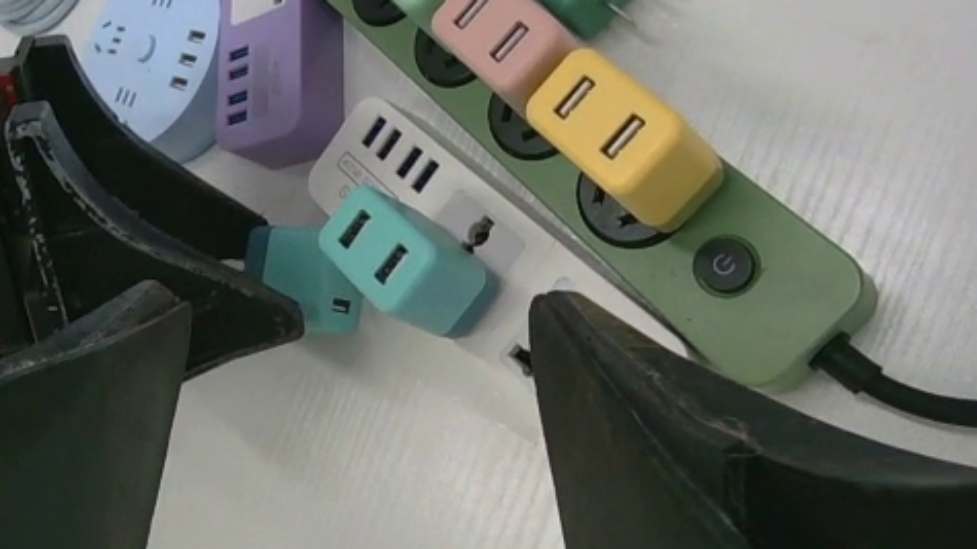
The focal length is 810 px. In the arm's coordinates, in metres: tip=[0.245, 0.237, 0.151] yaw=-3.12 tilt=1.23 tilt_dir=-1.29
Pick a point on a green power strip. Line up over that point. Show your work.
Green power strip: at (755, 290)
Going straight down, the gripper lands at: (623, 362)
Offset right in the image: about 0.047 m
Offset up in the image: about 0.015 m
Image right, in the arm's axes = (cos(yaw), sin(yaw)) = (cos(-3.12), sin(-3.12)) = (-1.000, -0.022)
Image up, in the arm's axes = (-sin(yaw), cos(yaw)) = (0.022, -1.000)
Move = offset right * image right + offset up * image up = 0.047 * (-1.000, -0.022) + 0.015 * (0.022, -1.000) = (-0.047, -0.016) m
Goal = tip + move = (0.245, 0.237) + (-0.047, -0.016) = (0.198, 0.221) m
Length of the move = sqrt((-0.047)^2 + (-0.016)^2) = 0.050 m
Lined up before moving (within 0.02 m)? 0.050 >= 0.02, so no
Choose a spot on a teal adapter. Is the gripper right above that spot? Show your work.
Teal adapter: at (418, 276)
Going straight down, the gripper lands at: (623, 362)
Offset right in the image: about -0.032 m
Offset up in the image: about 0.020 m
Image right, in the arm's axes = (cos(yaw), sin(yaw)) = (cos(-3.12), sin(-3.12)) = (-1.000, -0.022)
Image up, in the arm's axes = (-sin(yaw), cos(yaw)) = (0.022, -1.000)
Move = offset right * image right + offset up * image up = -0.032 * (-1.000, -0.022) + 0.020 * (0.022, -1.000) = (0.032, -0.019) m
Goal = tip + move = (0.245, 0.237) + (0.032, -0.019) = (0.277, 0.218) m
Length of the move = sqrt(0.032^2 + (-0.019)^2) = 0.037 m
Lined up (within 0.02 m)? 0.037 >= 0.02, so no
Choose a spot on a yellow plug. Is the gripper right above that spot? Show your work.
Yellow plug: at (601, 118)
Going straight down, the gripper lands at: (623, 362)
Offset right in the image: about 0.024 m (measured in the arm's xy plane; from this camera angle, the point appears left of the landing spot)
Offset up in the image: about 0.054 m
Image right, in the arm's axes = (cos(yaw), sin(yaw)) = (cos(-3.12), sin(-3.12)) = (-1.000, -0.022)
Image up, in the arm's axes = (-sin(yaw), cos(yaw)) = (0.022, -1.000)
Move = offset right * image right + offset up * image up = 0.024 * (-1.000, -0.022) + 0.054 * (0.022, -1.000) = (-0.023, -0.055) m
Goal = tip + move = (0.245, 0.237) + (-0.023, -0.055) = (0.222, 0.182) m
Length of the move = sqrt((-0.023)^2 + (-0.055)^2) = 0.060 m
Lined up (within 0.02 m)? 0.060 >= 0.02, so no
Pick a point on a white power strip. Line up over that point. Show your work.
White power strip: at (385, 149)
Going straight down, the gripper lands at: (623, 362)
Offset right in the image: about -0.073 m
Offset up in the image: about 0.080 m
Image right, in the arm's axes = (cos(yaw), sin(yaw)) = (cos(-3.12), sin(-3.12)) = (-1.000, -0.022)
Image up, in the arm's axes = (-sin(yaw), cos(yaw)) = (0.022, -1.000)
Move = offset right * image right + offset up * image up = -0.073 * (-1.000, -0.022) + 0.080 * (0.022, -1.000) = (0.075, -0.078) m
Goal = tip + move = (0.245, 0.237) + (0.075, -0.078) = (0.320, 0.159) m
Length of the move = sqrt(0.075^2 + (-0.078)^2) = 0.108 m
Lined up before moving (within 0.02 m)? 0.108 >= 0.02, so no
